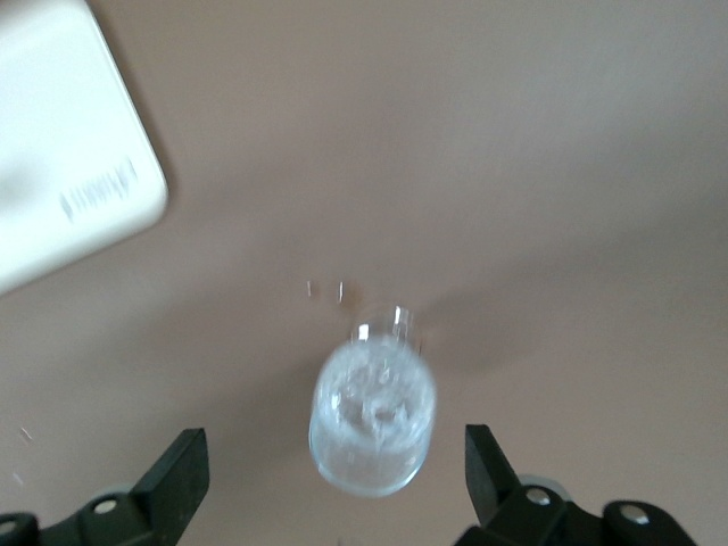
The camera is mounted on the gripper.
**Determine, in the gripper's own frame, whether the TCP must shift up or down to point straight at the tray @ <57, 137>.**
up

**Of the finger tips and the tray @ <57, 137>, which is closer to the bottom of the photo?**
the finger tips

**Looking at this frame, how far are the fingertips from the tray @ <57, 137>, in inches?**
17.0

